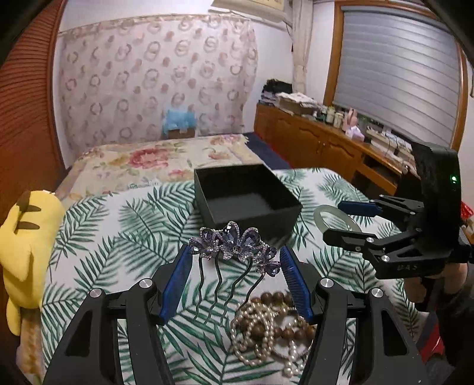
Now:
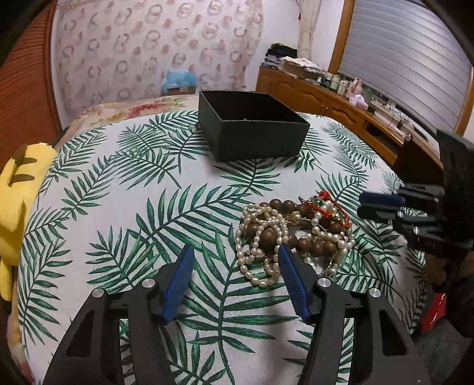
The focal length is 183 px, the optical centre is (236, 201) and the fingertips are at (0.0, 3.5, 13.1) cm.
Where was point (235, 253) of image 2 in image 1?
[230, 341]
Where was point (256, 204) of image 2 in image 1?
[248, 301]
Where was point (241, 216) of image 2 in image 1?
[236, 310]
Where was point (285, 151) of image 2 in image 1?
[278, 232]
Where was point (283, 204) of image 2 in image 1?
[273, 296]
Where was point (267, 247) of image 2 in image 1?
[257, 337]
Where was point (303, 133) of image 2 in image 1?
[296, 215]
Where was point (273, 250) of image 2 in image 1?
[262, 340]
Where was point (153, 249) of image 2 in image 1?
[164, 338]
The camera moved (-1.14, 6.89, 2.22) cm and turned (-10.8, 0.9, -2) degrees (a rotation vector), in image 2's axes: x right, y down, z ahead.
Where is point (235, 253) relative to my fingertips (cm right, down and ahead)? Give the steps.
In image 1: (230, 341)
Lens distortion: too large to triangulate
Depth by eye ≈ 14.7 cm
Right of the camera = (x − centre x) × depth ÷ focal length = (235 − 236) × 14.7 ÷ 183 = -0.1 cm
Down from the camera = (y − centre y) × depth ÷ focal length = (253 − 201) × 14.7 ÷ 183 = 4.2 cm
Offset = (right, down, depth) − fingertips = (-0.1, 4.2, 14.7) − (0.0, 3.5, 13.1) = (-0.1, 0.7, 1.6) cm
Would the fingertips close on that exact spot? maybe
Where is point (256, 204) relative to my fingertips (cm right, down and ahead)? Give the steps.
In image 1: (248, 301)
Lens distortion: too large to triangulate
Depth by eye ≈ 16.7 cm
Right of the camera = (x − centre x) × depth ÷ focal length = (256 − 236) × 16.7 ÷ 183 = 1.8 cm
Down from the camera = (y − centre y) × depth ÷ focal length = (204 − 201) × 16.7 ÷ 183 = 0.3 cm
Offset = (right, down, depth) − fingertips = (1.8, 0.3, 16.7) − (0.0, 3.5, 13.1) = (1.8, -3.2, 3.6) cm
Would the fingertips close on that exact spot? no
